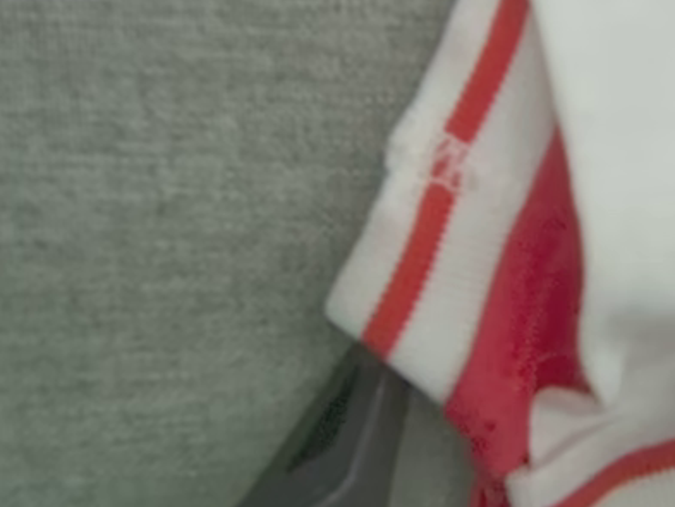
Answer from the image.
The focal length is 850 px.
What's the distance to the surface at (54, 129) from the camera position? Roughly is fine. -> About 10 centimeters.
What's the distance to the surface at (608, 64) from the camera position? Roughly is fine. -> About 10 centimeters.
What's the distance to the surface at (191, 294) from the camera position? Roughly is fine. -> About 10 centimeters.
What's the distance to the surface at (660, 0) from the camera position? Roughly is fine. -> About 10 centimeters.
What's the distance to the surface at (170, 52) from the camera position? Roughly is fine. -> About 9 centimeters.
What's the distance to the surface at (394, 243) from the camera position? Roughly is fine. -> About 9 centimeters.
